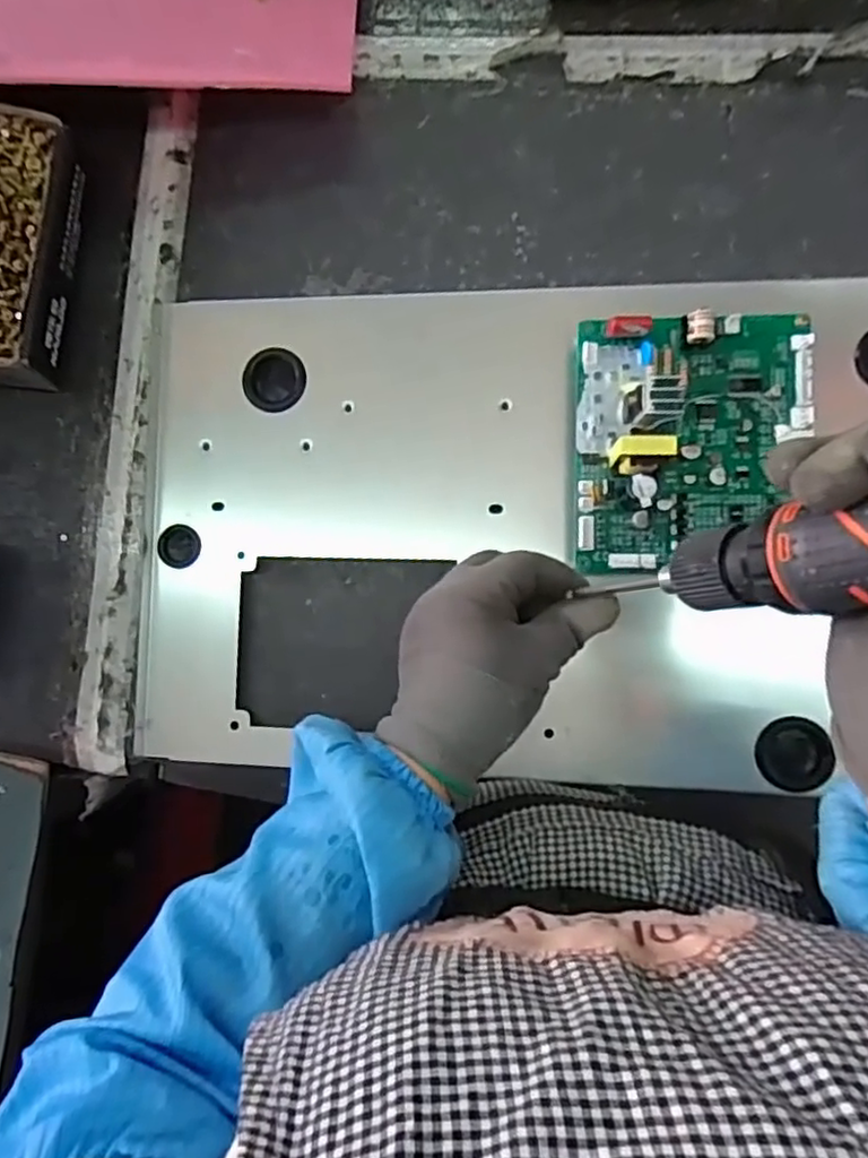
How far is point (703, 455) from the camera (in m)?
0.39
